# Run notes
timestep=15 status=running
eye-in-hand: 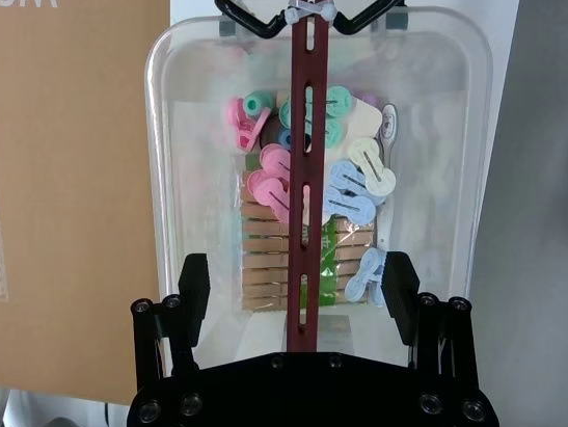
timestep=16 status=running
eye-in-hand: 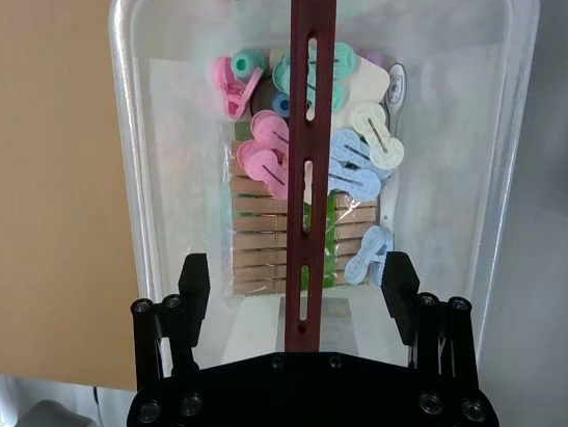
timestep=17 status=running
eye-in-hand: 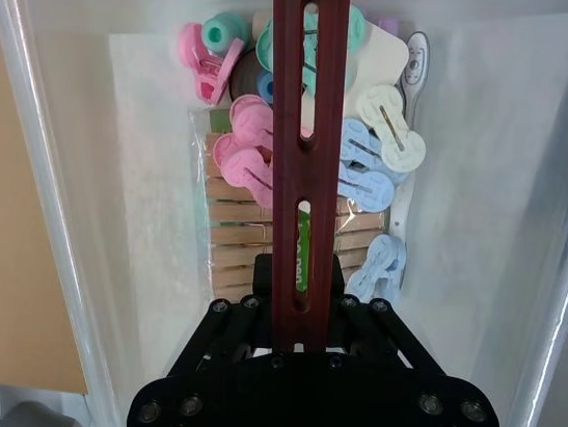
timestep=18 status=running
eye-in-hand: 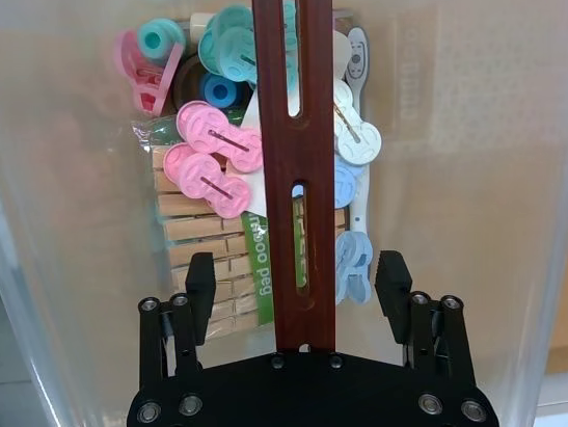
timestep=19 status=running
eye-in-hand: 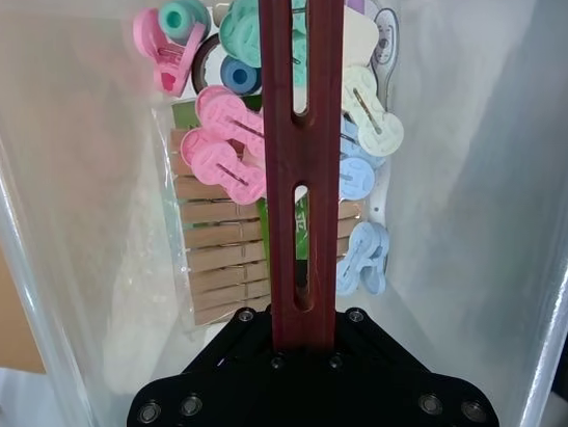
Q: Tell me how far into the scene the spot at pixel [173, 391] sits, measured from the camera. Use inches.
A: The spot at pixel [173, 391] sits 4.5 inches from the camera.
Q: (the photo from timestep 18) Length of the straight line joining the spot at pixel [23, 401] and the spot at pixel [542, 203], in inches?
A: The segment joining the spot at pixel [23, 401] and the spot at pixel [542, 203] has a length of 43.1 inches.
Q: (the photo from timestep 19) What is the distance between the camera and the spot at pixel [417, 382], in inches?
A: The spot at pixel [417, 382] sits 4.6 inches from the camera.
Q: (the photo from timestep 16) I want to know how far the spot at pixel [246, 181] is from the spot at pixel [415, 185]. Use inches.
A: distance from the spot at pixel [246, 181] to the spot at pixel [415, 185] is roughly 5.6 inches
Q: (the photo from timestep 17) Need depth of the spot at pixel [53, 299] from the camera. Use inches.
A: The camera is separated from the spot at pixel [53, 299] by 15.9 inches.
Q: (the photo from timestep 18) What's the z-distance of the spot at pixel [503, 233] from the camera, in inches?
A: The camera is separated from the spot at pixel [503, 233] by 12.9 inches.
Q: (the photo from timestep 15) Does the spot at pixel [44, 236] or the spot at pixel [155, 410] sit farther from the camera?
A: Looking at the spot at pixel [44, 236] and the spot at pixel [155, 410], the one further back is the spot at pixel [44, 236].
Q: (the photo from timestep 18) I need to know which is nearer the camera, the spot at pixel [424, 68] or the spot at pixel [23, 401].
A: Out of the spot at pixel [424, 68] and the spot at pixel [23, 401], closest to the camera is the spot at pixel [424, 68].
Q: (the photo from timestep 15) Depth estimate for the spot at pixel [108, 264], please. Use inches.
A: From the lens, the spot at pixel [108, 264] is about 18.8 inches away.
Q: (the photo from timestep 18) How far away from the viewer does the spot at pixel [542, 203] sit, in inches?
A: The depth at the spot at pixel [542, 203] is 12.8 inches.
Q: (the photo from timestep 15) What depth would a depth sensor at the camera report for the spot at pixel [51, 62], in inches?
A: Seen from the camera, the spot at pixel [51, 62] lies at a depth of 17.0 inches.
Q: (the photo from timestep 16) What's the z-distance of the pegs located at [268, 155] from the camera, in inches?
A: The z-distance from the camera to the pegs located at [268, 155] is 12.1 inches.
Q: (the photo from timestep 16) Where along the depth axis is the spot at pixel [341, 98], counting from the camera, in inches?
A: The spot at pixel [341, 98] is at a depth of 12.2 inches.
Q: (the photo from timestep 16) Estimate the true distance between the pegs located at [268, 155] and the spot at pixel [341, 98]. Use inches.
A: The actual distance between the pegs located at [268, 155] and the spot at pixel [341, 98] is close to 2.7 inches.
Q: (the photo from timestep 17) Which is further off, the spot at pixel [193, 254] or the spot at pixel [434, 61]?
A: Given the spot at pixel [193, 254] and the spot at pixel [434, 61], the farther one from the lens is the spot at pixel [193, 254].
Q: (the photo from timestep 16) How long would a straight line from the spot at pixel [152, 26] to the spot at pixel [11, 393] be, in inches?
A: The spot at pixel [152, 26] and the spot at pixel [11, 393] sit about 28.6 inches from each other.
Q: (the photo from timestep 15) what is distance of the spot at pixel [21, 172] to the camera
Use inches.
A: The photo places the spot at pixel [21, 172] at a depth of 18.3 inches.
